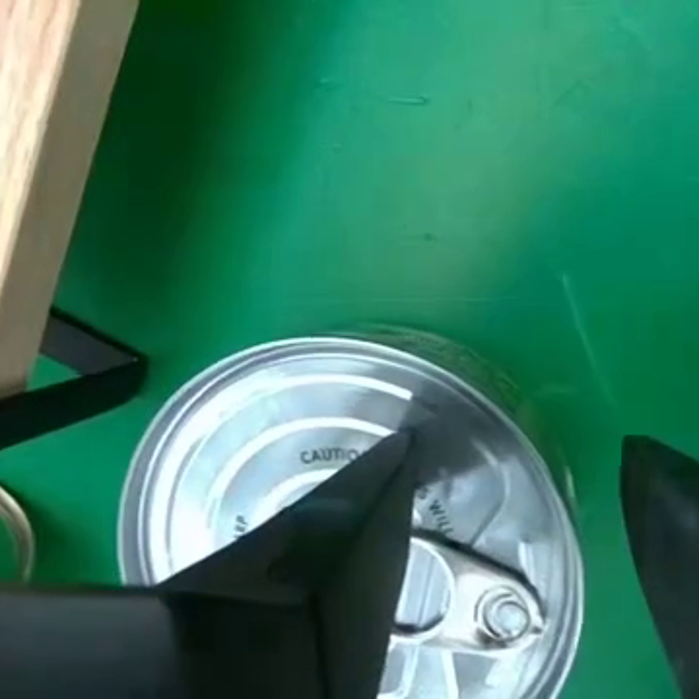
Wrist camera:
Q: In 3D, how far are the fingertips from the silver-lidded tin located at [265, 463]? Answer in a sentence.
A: The separation between the fingertips and the silver-lidded tin located at [265, 463] measures 41 millimetres.
